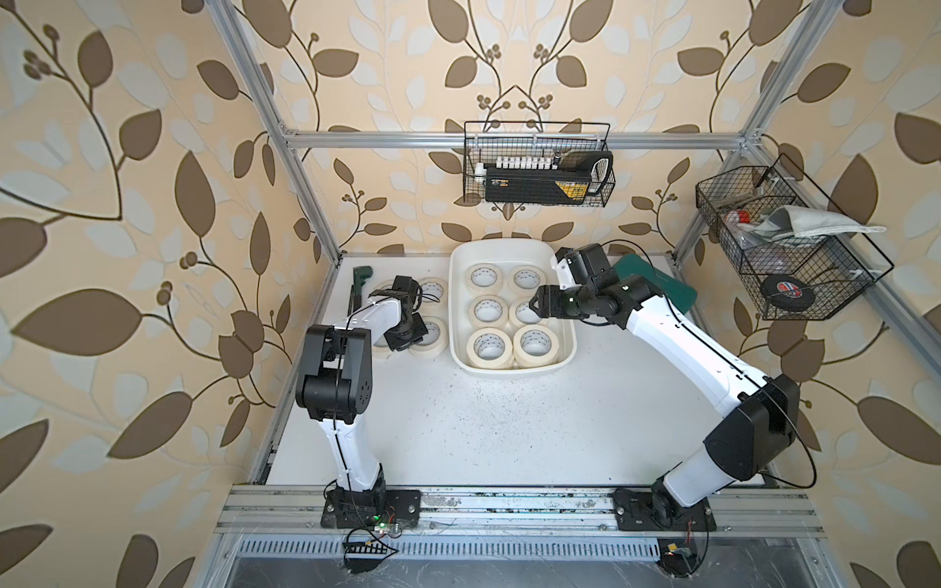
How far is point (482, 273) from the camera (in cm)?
115.6
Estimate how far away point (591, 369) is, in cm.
97.3
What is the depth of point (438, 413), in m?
0.894
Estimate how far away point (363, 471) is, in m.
0.626
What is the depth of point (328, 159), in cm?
100.3
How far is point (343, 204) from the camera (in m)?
1.113
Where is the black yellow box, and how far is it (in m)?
(570, 180), 0.845 m
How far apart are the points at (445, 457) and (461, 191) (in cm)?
62.6
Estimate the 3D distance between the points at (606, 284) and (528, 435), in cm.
43.7
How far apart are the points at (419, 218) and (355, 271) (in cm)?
27.2
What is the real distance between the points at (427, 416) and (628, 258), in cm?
78.9
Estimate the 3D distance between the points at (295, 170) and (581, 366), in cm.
94.9
